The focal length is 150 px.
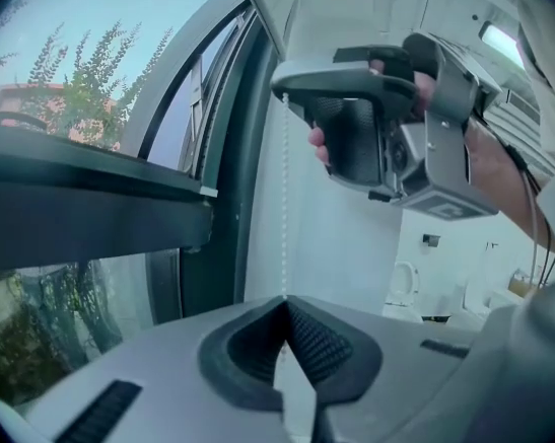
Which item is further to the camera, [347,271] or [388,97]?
[347,271]

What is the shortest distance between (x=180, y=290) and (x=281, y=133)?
0.355 m

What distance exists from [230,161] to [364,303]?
0.990 ft

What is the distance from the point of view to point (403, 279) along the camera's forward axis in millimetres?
1191

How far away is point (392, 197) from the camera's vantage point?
0.109 meters

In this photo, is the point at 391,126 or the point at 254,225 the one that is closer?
the point at 391,126

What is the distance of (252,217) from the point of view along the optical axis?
254 mm

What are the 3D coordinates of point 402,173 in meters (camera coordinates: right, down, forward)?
(0.078, -0.030, 0.077)

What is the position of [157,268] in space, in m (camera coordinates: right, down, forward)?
(-0.261, 0.101, 0.279)

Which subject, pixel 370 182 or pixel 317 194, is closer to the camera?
pixel 370 182

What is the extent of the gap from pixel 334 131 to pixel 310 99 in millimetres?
32

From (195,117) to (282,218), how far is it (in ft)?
0.805

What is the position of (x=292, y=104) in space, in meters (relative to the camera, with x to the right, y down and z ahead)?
(0.012, -0.099, 0.111)

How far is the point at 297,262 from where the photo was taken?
9.09 inches

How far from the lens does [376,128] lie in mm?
95

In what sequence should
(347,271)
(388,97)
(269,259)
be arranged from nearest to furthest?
(388,97) < (347,271) < (269,259)

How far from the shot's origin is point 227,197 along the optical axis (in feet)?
0.746

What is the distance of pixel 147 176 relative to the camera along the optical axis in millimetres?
120

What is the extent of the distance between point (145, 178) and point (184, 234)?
9.3cm

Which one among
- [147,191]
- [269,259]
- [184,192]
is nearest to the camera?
[147,191]

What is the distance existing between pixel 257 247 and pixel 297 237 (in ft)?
0.234

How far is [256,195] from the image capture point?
0.825ft

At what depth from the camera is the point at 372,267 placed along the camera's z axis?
7.63 inches
